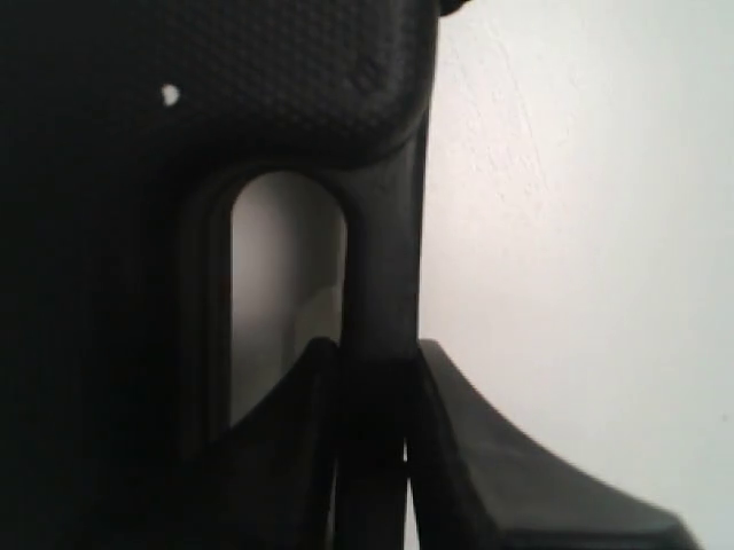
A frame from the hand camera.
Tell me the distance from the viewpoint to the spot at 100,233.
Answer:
9.2 cm
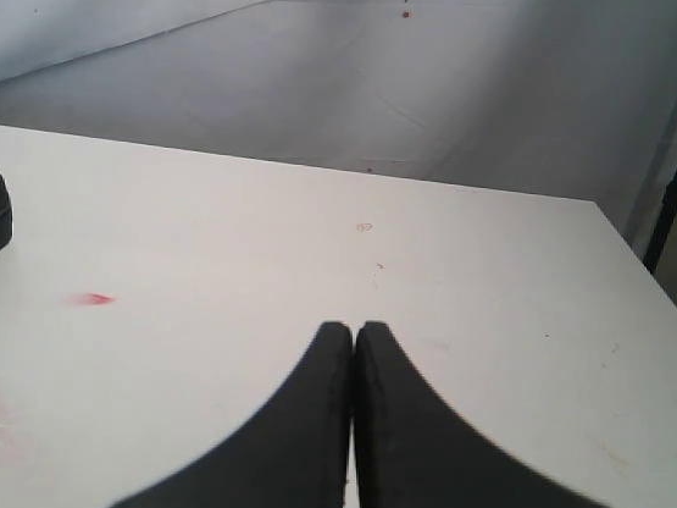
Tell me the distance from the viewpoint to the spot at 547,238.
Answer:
62.0 cm
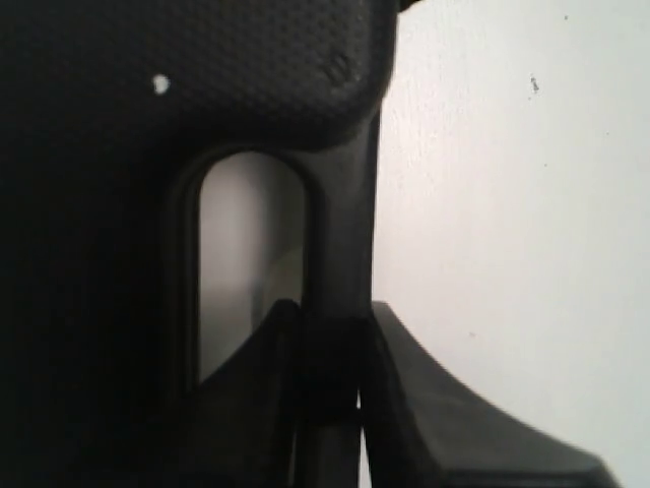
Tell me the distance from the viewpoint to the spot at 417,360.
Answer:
8.8 cm
